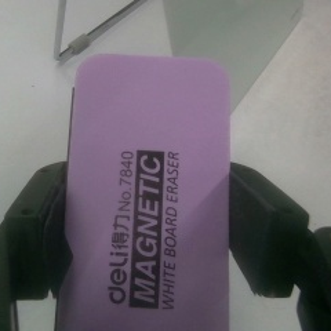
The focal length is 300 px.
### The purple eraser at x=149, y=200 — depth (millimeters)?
Around 81 mm.

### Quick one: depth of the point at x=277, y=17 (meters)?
Close to 0.26 m.

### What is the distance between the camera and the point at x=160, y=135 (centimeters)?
About 8 cm.

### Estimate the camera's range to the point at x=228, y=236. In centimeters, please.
Somewhere near 9 cm.

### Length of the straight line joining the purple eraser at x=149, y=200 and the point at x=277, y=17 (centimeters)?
The distance is about 24 cm.

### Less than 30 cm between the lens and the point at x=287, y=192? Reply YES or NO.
YES

